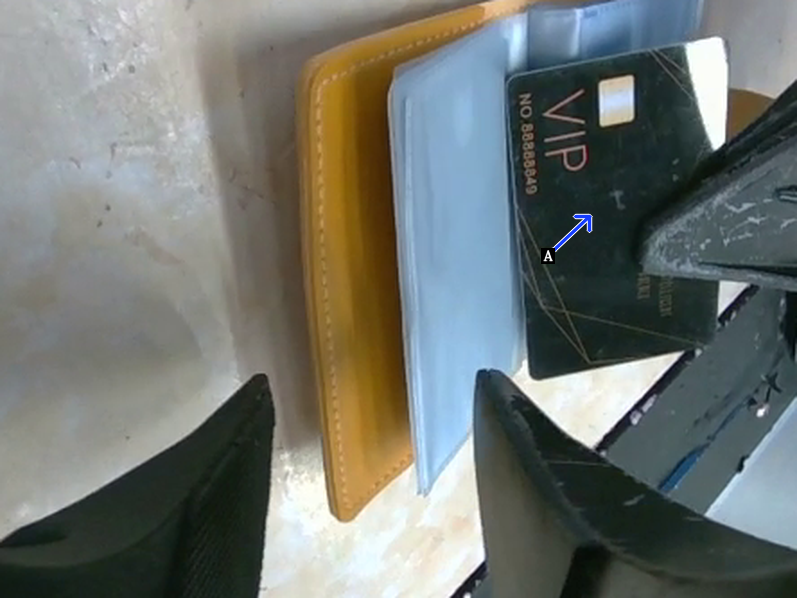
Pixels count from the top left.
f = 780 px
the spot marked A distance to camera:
20 cm
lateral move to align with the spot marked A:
5 cm to the right
